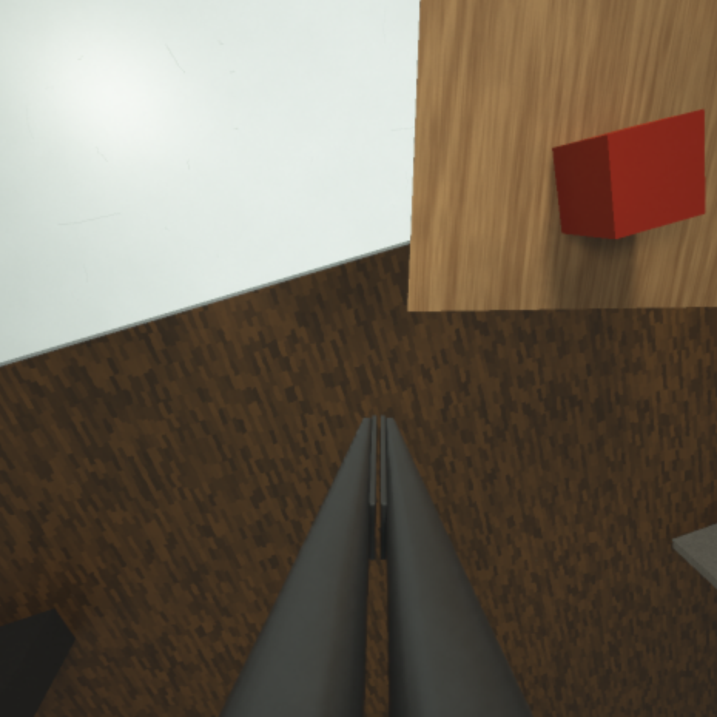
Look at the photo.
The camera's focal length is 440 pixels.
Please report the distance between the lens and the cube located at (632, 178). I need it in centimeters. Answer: ~18.2 centimeters
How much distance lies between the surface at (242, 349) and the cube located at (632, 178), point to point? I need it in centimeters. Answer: ~91.4 centimeters
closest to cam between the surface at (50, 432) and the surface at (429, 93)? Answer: the surface at (429, 93)
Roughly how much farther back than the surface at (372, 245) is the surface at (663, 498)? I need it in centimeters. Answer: ~107.8 centimeters
